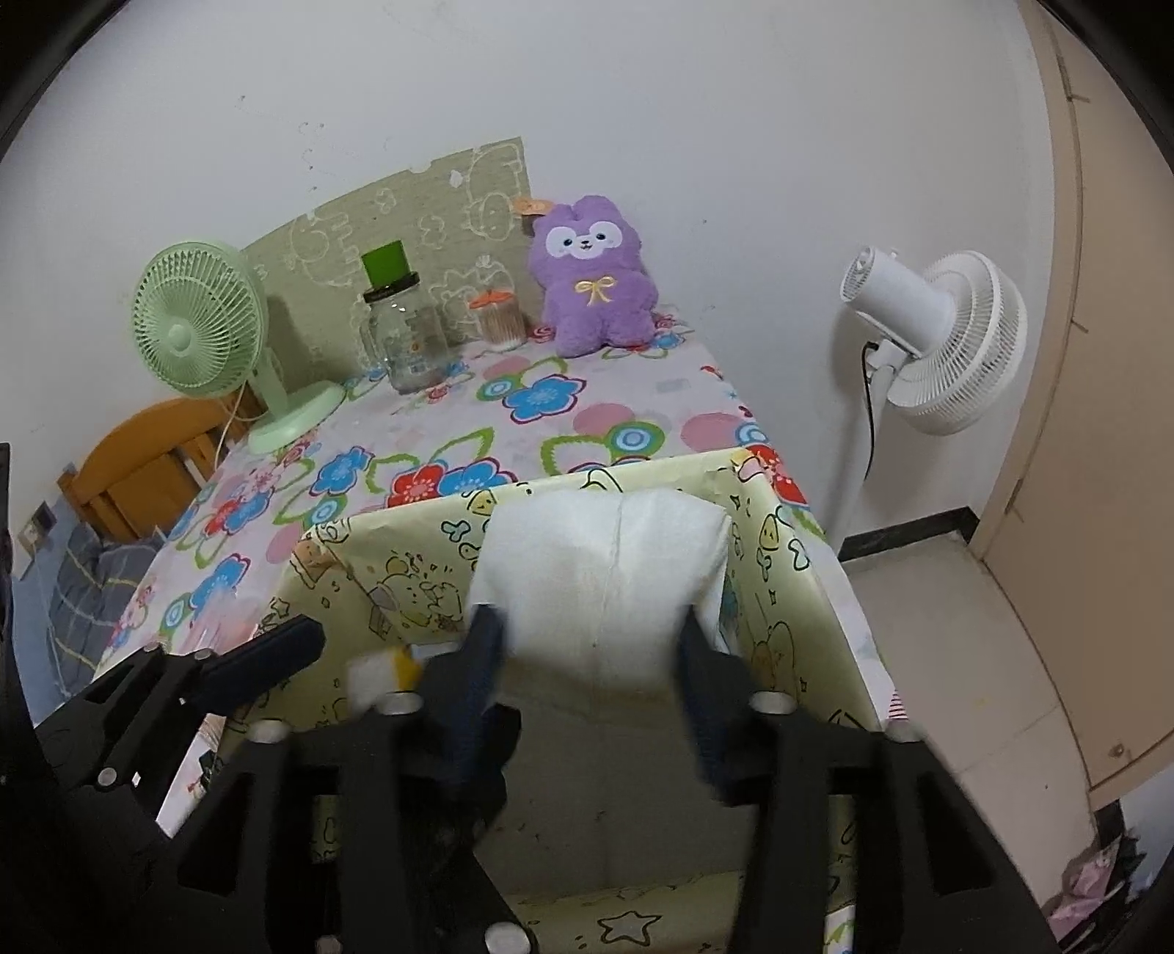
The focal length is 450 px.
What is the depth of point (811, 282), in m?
0.578
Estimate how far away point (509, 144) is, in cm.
44.7
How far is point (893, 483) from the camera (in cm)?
87.4
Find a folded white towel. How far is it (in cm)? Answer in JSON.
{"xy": [602, 579], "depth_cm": 12.0}
